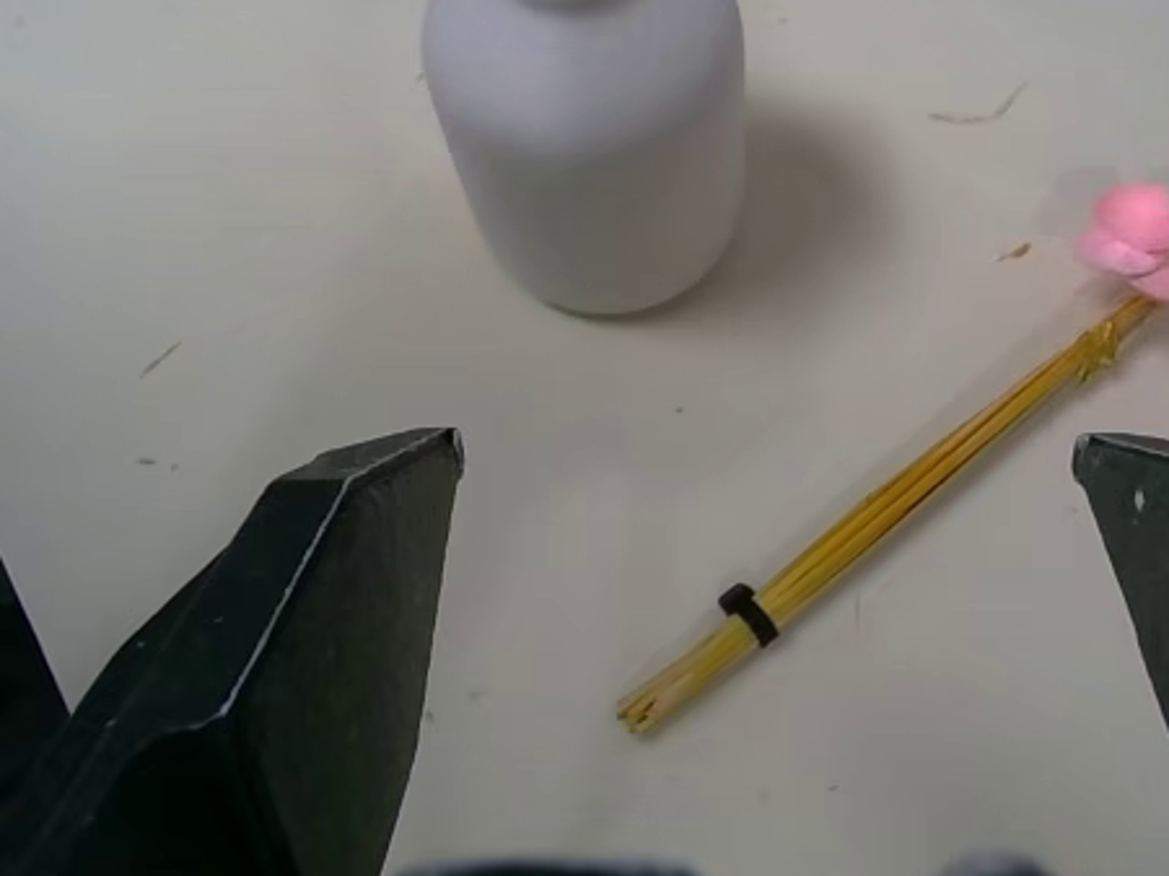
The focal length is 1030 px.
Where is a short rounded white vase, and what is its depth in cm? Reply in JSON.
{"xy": [581, 29], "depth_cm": 19.3}
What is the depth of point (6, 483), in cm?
24.0
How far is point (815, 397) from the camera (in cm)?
25.1
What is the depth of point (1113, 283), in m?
0.26
